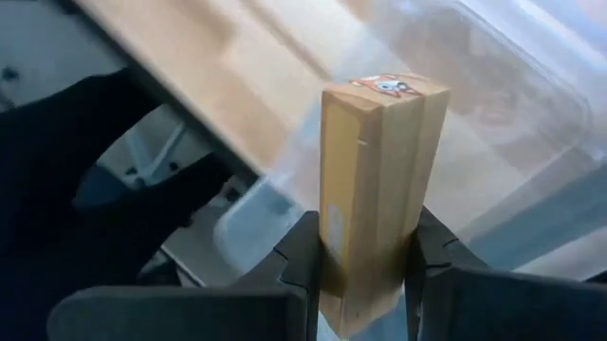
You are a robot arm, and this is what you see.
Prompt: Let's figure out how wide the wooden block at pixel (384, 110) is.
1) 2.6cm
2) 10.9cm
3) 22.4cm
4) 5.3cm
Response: 1

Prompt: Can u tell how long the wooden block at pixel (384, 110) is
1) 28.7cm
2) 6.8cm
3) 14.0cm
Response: 2

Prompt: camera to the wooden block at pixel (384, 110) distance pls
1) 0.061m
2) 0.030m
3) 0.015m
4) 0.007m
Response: 1

